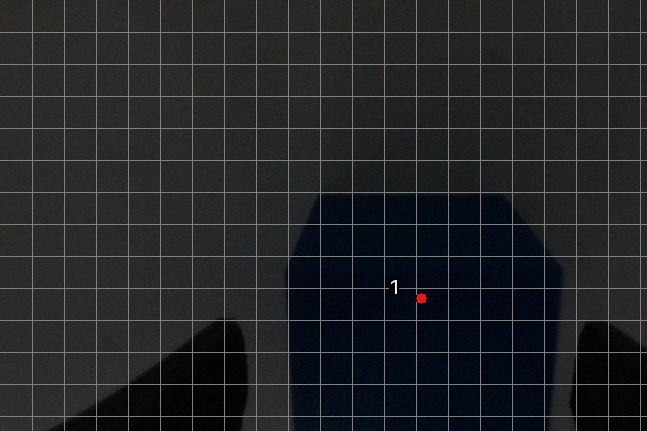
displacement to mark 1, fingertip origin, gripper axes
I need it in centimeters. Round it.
0 centimeters to the right, 2 centimeters up, 1 centimeter back
